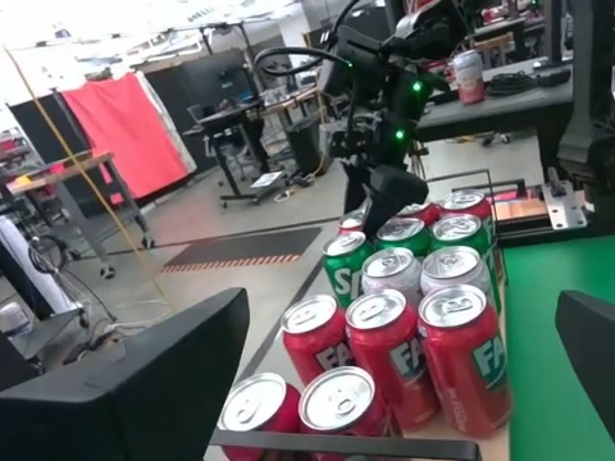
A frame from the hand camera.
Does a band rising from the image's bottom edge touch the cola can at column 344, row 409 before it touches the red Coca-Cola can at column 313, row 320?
yes
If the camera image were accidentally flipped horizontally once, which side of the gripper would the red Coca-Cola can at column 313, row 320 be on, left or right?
right
